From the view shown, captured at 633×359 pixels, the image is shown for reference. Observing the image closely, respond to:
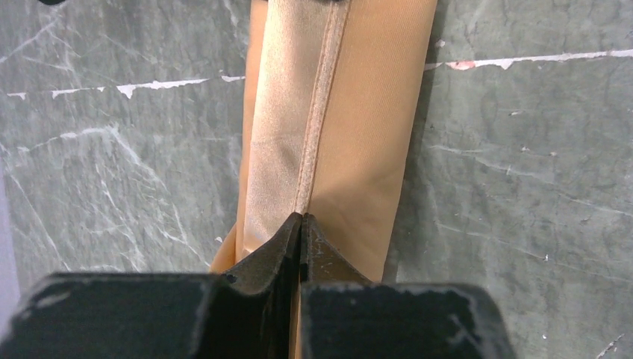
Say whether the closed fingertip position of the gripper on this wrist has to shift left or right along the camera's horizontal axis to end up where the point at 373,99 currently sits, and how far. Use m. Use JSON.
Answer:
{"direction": "right", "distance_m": 0.030}

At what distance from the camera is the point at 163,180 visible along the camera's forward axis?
0.234 metres

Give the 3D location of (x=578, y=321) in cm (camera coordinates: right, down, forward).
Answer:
(9.7, 5.2, 11.8)

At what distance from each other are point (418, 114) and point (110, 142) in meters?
0.247

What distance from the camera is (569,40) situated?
0.355 ft

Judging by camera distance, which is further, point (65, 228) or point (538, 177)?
point (65, 228)

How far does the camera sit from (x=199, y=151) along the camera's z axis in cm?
21.0

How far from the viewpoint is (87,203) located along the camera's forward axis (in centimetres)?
29.8

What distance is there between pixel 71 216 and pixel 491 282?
36.8cm

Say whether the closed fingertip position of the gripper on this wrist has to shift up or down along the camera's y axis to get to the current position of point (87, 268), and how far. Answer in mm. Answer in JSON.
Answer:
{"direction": "down", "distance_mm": 68}

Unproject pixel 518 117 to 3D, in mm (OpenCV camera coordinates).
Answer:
(75, -24, 119)

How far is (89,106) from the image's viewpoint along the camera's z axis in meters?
0.273

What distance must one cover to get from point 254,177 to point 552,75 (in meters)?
0.128

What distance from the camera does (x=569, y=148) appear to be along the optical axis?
112 mm

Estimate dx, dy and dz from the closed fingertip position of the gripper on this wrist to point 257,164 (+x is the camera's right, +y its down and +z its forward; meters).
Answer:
(-0.022, -0.026, 0.008)

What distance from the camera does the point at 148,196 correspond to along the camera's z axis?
247 millimetres

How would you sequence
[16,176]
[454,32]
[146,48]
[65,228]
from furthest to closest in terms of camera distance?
[16,176] → [65,228] → [146,48] → [454,32]

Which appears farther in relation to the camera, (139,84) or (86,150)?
(86,150)

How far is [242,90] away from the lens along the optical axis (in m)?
0.185

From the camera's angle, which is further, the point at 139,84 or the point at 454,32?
the point at 139,84

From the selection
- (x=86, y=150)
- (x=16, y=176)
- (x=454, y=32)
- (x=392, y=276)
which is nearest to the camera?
(x=454, y=32)

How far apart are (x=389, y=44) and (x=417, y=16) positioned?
0.56 inches

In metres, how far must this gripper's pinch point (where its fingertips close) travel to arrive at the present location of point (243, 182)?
0.039

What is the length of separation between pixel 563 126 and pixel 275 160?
0.115 meters

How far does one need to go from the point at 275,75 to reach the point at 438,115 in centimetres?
7.3

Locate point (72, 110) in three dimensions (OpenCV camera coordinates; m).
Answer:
(-0.222, -0.065, 0.290)

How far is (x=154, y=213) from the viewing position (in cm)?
24.5
